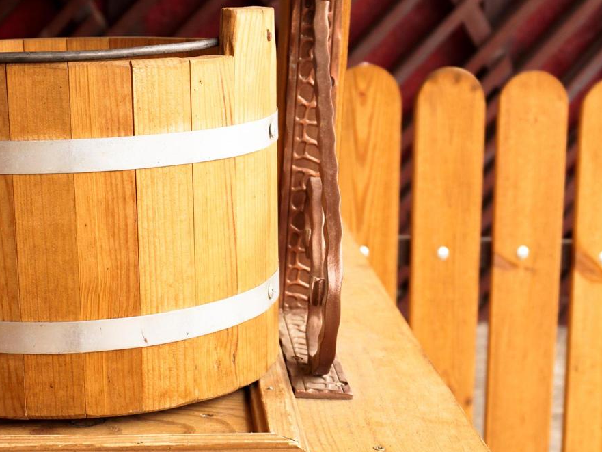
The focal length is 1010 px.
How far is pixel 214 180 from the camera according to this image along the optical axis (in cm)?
76

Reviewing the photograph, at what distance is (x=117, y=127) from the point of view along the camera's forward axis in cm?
71

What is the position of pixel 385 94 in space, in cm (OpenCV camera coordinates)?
(14, -21, 162)

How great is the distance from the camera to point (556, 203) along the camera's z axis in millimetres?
1610

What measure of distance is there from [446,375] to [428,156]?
14.5 inches

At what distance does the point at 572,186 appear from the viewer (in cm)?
340

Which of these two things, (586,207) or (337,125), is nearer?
(337,125)

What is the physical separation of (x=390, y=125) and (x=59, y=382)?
991mm

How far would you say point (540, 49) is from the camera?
129 inches

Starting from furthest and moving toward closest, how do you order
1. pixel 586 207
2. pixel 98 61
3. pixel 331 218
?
pixel 586 207 → pixel 331 218 → pixel 98 61

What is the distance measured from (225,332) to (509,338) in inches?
37.0

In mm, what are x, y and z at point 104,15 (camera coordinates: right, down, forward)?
(-624, -668, 3196)

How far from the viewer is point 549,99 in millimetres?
1569

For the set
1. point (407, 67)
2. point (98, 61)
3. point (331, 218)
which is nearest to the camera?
point (98, 61)

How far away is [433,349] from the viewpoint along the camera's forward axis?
5.51 ft

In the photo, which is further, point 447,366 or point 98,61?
point 447,366

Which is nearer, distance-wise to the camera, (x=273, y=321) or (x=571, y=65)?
(x=273, y=321)

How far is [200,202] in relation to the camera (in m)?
0.75

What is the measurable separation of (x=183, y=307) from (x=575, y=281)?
994 mm

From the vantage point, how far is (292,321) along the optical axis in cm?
101

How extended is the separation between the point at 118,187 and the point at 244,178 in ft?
0.36

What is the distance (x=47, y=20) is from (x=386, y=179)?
1889mm

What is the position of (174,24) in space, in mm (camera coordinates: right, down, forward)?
(-404, -645, 3222)
